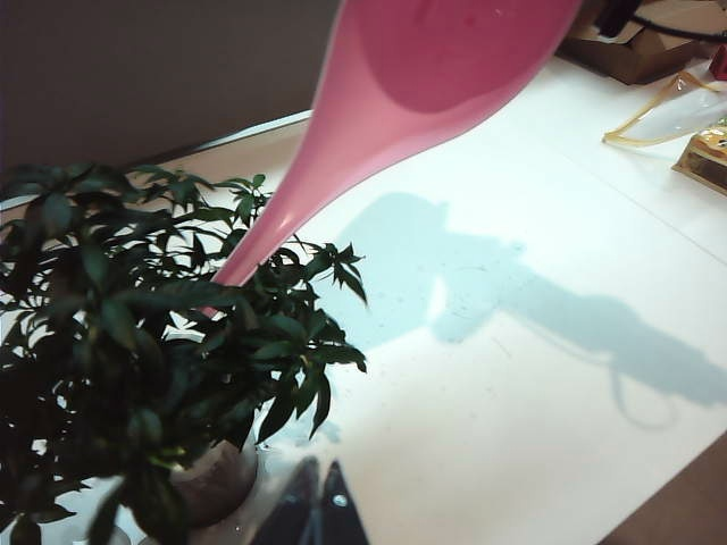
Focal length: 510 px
What is the distance between the camera and the spot at (387,65) (cm)? Roughly is fine. around 29 centimeters
What is the distance between the camera and the spot at (638,316) (cm)? Roughly is fine. around 61 centimeters
What is the distance between the camera and the spot at (206,438) (cm)? Roughly is fine. around 21 centimeters
What is the distance between the camera and the spot at (554,318) (cm)? Roughly is fine. around 60 centimeters
What is the distance between the camera and the spot at (626,167) (cm)? Roughly is fine. around 80 centimeters
What is the distance between the camera and the spot at (592,369) (cm)? Roughly is fine. around 55 centimeters
So how far is the spot at (638,316) from the spot at (206,438) (cm)? Roughly is fine. around 55 centimeters
Give me the range from the camera to the spot at (158,57). Measure in cm. Roughly is fine. around 67 centimeters
